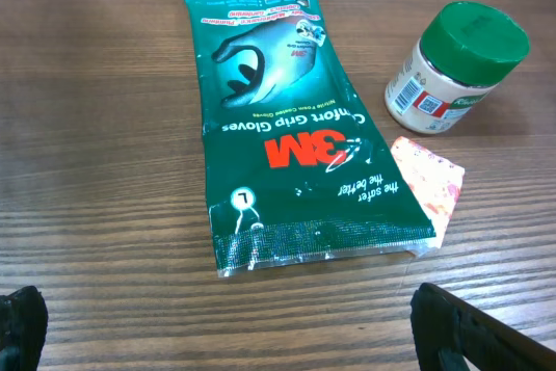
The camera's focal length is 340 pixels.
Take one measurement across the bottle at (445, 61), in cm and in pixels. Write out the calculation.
Physical size: about 6.6 cm
Opposite edges: (421, 36), (482, 98)
Apparent size = sqrt((482 - 421)^2 + (98 - 36)^2) = 87 px
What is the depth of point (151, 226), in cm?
23.0
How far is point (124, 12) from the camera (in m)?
0.33
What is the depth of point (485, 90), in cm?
25.0
